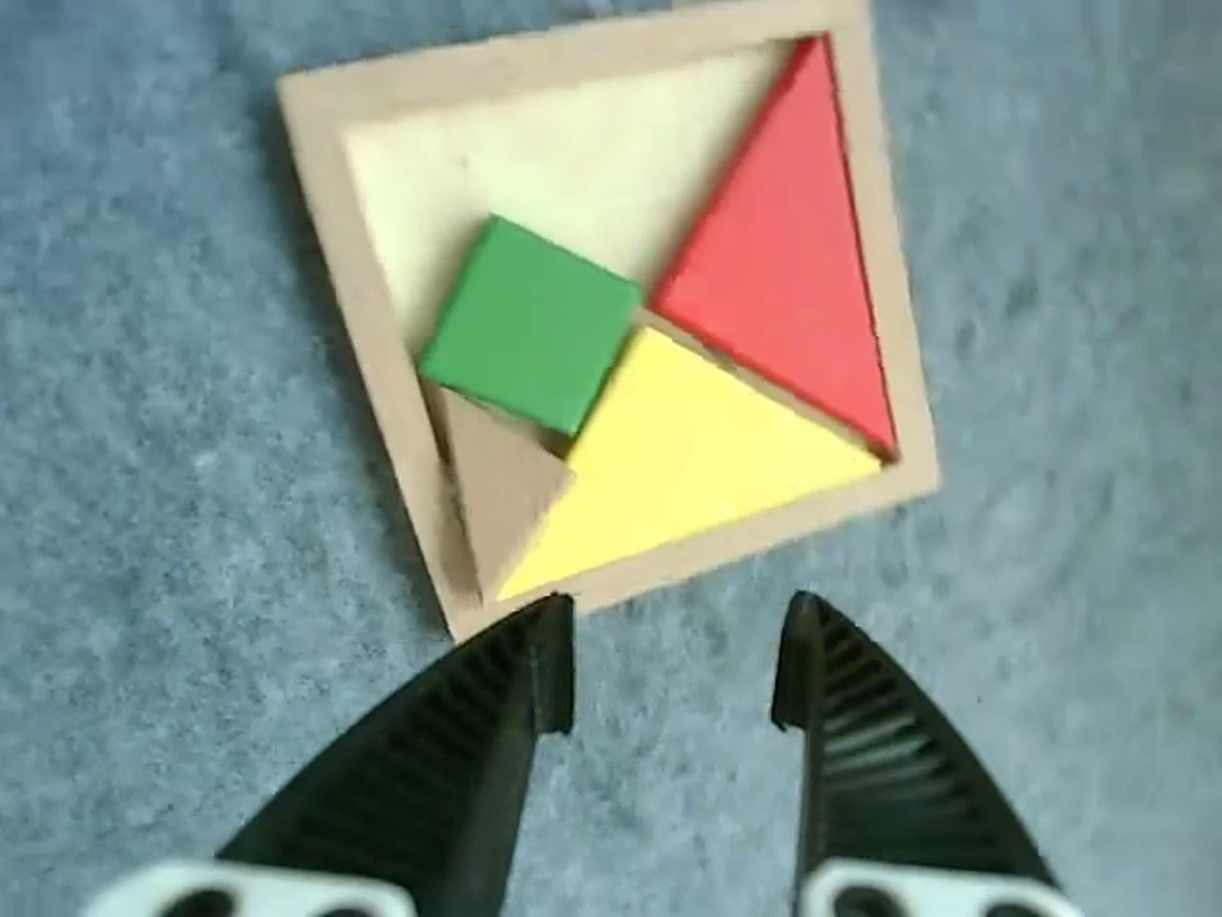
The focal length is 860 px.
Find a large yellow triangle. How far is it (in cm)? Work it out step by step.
Pixel: (680, 453)
Edge pixels: (627, 348), (690, 533)
Size in pixels = √((690 - 627)² + (533 - 348)²) = 195 px
Physical size ≈ 4.3 cm
Depth = focal length × physical size / size in pixels = 860 × 4.3 / 195 = 19.0 cm
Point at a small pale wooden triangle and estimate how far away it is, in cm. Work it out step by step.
Pixel: (506, 476)
Edge pixels: (459, 495), (572, 472)
Size in pixels = √((572 - 459)² + (495 - 472)²) = 115 px
Physical size ≈ 2.3 cm
Depth = focal length × physical size / size in pixels = 860 × 2.3 / 115 = 17.2 cm
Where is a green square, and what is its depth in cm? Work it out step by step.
Pixel: (531, 329)
Edge pixels: (454, 292), (609, 365)
Size in pixels = √((609 - 454)² + (365 - 292)²) = 171 px
Physical size ≈ 3.4 cm
Depth = focal length × physical size / size in pixels = 860 × 3.4 / 171 = 17.1 cm
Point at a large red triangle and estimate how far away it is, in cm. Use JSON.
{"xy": [766, 285], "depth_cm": 18.4}
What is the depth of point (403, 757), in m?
0.090
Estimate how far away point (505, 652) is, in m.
0.108
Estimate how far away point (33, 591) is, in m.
0.166
